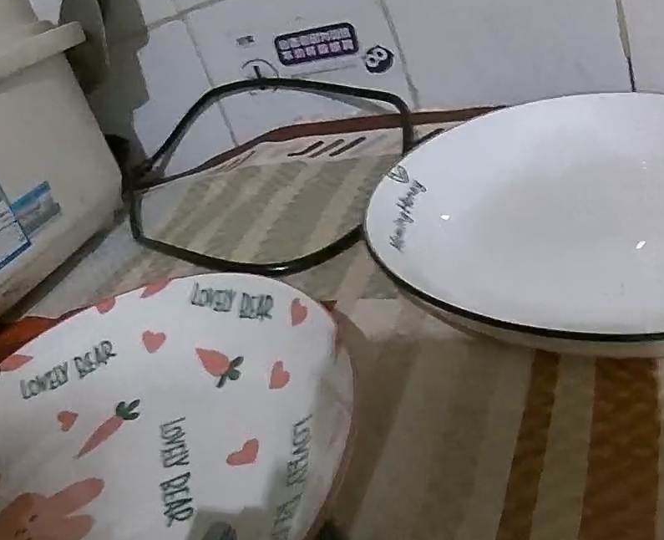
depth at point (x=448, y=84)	414mm
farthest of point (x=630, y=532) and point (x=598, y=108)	Point (x=598, y=108)
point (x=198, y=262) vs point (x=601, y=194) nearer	Point (x=601, y=194)
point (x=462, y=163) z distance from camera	303mm
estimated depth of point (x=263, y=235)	346mm
